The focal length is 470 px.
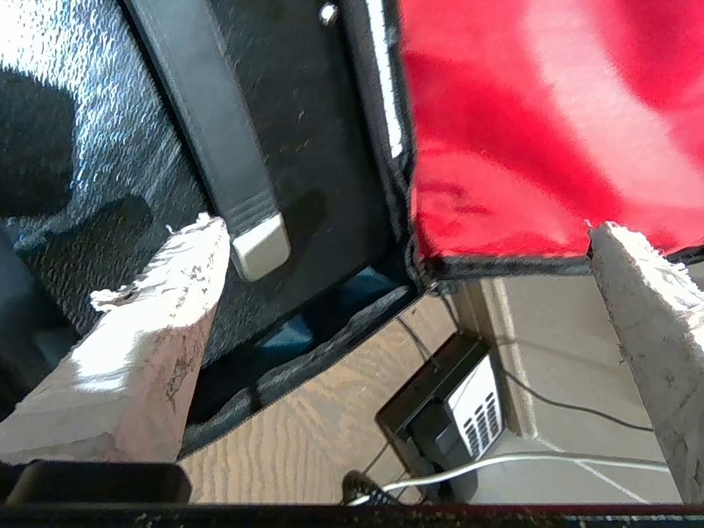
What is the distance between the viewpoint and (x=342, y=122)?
0.794 feet

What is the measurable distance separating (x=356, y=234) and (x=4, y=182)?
160 millimetres

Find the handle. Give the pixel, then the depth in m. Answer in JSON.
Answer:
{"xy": [217, 138], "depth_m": 0.186}

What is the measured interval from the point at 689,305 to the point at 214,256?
0.316 feet

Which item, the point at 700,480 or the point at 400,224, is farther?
the point at 400,224

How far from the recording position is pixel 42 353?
0.597ft

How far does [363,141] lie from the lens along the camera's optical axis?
0.830ft

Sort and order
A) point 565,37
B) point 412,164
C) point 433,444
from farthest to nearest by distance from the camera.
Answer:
1. point 433,444
2. point 412,164
3. point 565,37

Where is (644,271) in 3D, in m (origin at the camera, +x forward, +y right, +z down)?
(0.092, 0.060, 0.002)

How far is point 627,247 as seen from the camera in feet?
0.325

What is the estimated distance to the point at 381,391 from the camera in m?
0.575

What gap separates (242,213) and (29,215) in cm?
7.7

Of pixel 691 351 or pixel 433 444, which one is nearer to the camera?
pixel 691 351

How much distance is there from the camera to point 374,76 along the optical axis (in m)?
0.238

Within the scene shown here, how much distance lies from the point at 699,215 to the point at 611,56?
0.304 ft

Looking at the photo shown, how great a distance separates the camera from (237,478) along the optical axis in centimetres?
46.5

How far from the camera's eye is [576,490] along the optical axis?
2.031ft

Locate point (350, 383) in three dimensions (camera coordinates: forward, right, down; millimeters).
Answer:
(537, -1, 138)
